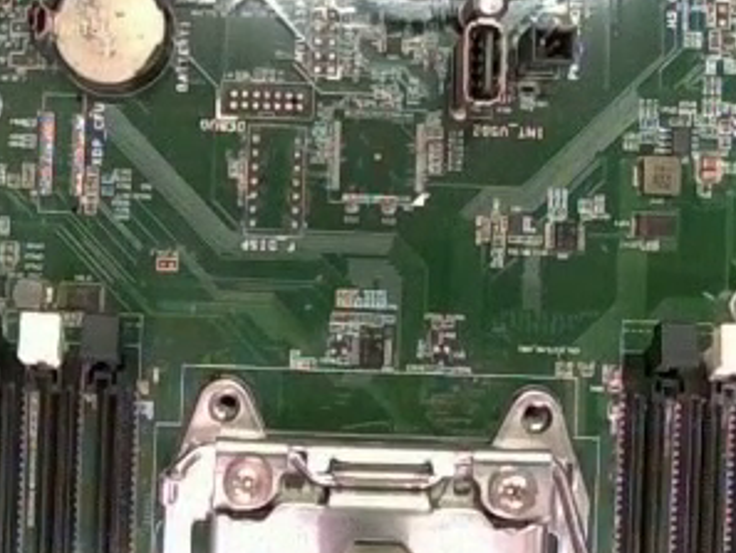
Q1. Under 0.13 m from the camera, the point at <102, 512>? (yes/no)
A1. No.

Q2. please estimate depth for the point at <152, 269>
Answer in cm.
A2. 17.7 cm.

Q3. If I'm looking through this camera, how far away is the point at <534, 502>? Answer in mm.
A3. 176 mm.

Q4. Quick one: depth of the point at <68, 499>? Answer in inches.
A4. 6.9 in.

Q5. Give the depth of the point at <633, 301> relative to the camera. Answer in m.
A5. 0.183 m.

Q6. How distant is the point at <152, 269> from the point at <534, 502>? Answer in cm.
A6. 8.0 cm.

